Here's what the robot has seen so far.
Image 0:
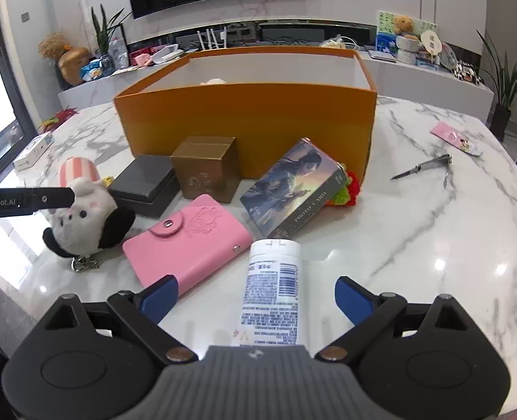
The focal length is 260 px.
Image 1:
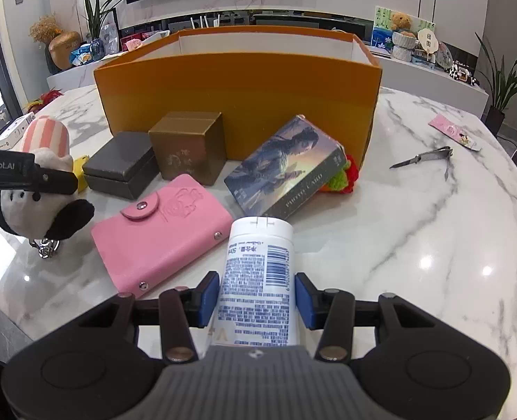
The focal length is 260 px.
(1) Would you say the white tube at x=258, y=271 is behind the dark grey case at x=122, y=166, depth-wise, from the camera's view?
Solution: no
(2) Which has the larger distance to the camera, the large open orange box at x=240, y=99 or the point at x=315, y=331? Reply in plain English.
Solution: The large open orange box at x=240, y=99 is deeper.
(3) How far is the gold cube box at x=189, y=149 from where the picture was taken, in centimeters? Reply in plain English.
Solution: 21.8 cm, roughly.
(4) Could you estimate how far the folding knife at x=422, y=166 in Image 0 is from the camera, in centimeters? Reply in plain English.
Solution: Its depth is about 29.5 cm.
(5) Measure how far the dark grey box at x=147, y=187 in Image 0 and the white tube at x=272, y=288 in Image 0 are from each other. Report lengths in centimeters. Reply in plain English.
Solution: 17.1 cm or so.
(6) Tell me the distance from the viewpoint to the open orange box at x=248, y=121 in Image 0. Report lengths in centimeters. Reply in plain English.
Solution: The camera is 24.9 cm from the open orange box at x=248, y=121 in Image 0.
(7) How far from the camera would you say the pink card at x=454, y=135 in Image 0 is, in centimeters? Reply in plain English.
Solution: About 35.7 cm.
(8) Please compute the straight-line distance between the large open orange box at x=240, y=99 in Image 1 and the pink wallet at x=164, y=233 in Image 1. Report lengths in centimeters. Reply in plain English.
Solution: Estimated: 13.1 cm.
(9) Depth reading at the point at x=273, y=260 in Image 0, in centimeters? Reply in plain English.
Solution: The depth is 19.0 cm.
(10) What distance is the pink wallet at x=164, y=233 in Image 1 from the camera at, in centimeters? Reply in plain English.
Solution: It's 18.3 cm away.
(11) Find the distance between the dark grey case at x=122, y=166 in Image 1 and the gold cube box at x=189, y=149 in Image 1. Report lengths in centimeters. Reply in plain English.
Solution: It comes to 6.8 cm.
